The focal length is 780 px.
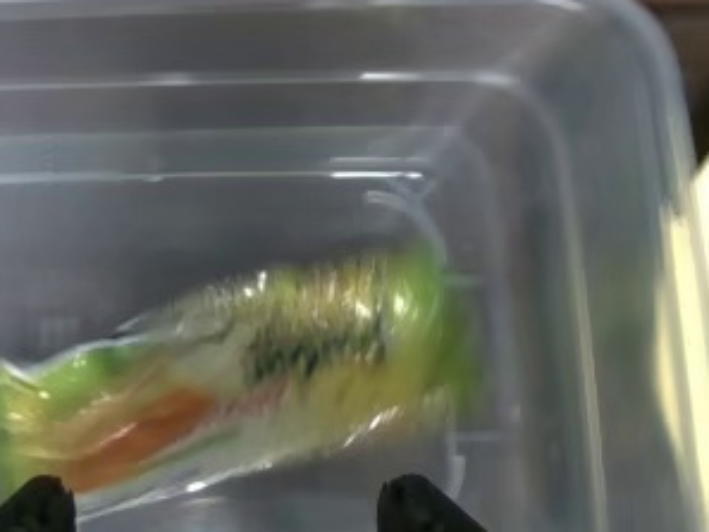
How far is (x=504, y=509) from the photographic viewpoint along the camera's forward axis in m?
0.233

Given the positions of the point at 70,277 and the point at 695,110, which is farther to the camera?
the point at 695,110

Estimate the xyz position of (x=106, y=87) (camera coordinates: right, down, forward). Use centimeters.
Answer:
(-7.5, -5.4, 22.3)

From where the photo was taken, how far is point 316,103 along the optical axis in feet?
0.810

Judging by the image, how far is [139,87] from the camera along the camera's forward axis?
0.743ft

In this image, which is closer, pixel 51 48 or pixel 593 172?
pixel 51 48

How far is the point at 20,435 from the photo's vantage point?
19.4 cm

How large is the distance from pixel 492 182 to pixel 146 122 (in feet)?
0.358

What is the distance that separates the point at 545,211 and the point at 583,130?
29mm

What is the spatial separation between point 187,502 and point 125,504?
1.8cm

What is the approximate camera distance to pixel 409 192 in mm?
246

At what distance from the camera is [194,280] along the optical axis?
9.15 inches

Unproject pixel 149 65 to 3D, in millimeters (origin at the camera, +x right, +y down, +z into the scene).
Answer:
(-61, -59, 222)

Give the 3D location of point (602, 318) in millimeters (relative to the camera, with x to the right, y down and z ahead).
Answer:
(72, 15, 247)

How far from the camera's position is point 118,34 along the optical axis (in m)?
0.209

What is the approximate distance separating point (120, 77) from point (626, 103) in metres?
0.157

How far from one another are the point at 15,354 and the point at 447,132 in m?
0.150

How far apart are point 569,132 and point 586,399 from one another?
82 millimetres

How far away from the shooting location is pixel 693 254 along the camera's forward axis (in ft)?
0.832

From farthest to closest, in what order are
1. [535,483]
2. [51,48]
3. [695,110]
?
[695,110]
[535,483]
[51,48]

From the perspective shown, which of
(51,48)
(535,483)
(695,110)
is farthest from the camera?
(695,110)

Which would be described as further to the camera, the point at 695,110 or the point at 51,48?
the point at 695,110

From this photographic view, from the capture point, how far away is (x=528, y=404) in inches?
9.44
